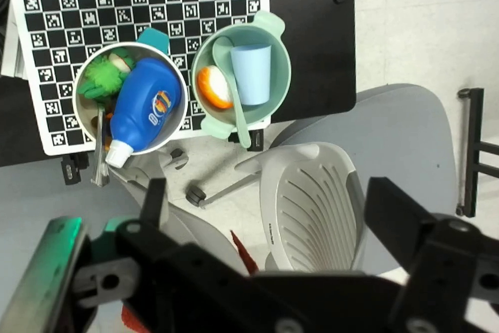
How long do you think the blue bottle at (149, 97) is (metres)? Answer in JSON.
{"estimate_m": 0.140}
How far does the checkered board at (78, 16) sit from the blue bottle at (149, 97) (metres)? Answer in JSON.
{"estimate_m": 0.154}
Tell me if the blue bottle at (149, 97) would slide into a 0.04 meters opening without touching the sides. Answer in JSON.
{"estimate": false}
